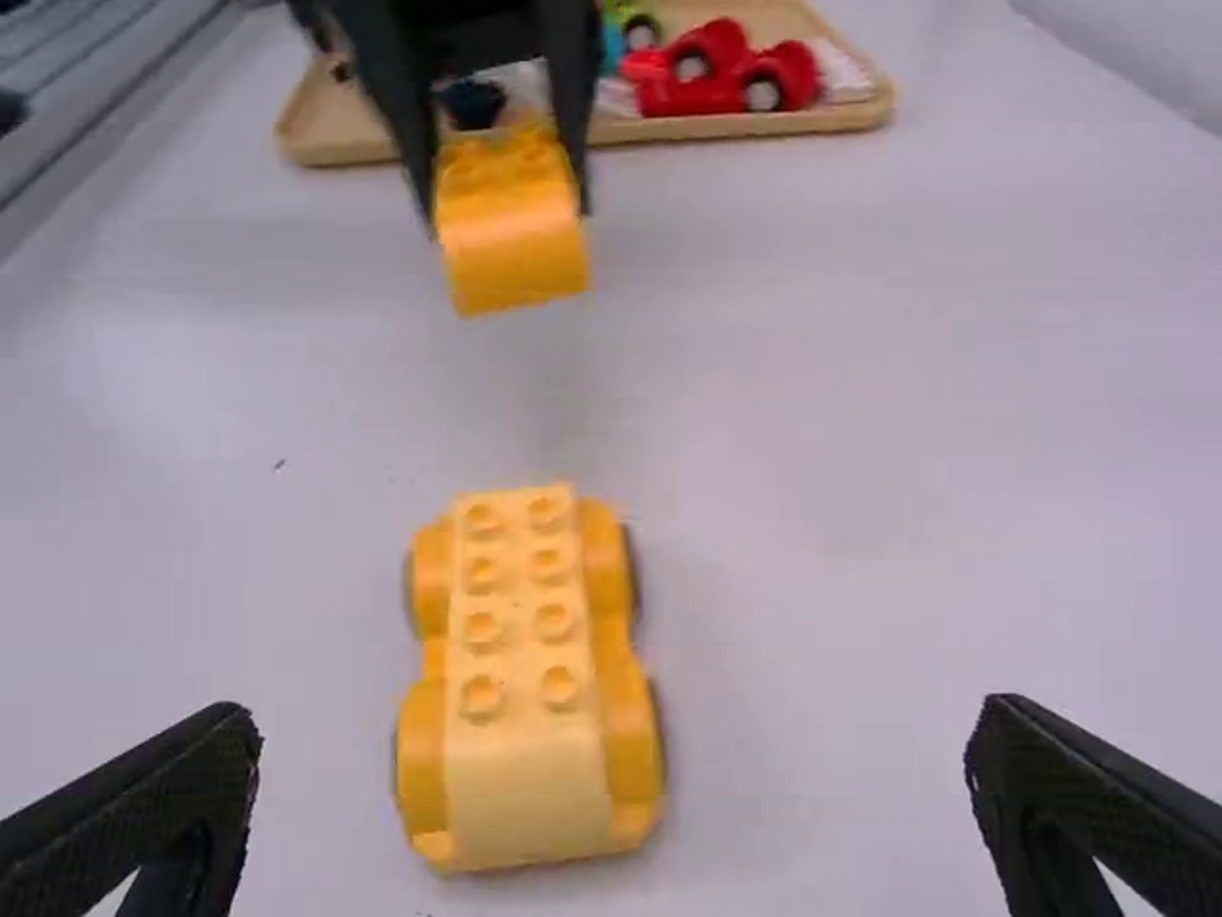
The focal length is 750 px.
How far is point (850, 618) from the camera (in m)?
0.21
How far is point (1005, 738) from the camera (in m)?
0.09
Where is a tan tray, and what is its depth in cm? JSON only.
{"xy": [329, 125], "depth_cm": 47.2}
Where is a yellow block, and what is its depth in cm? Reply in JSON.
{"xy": [506, 211], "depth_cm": 16.6}
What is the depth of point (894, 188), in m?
0.40
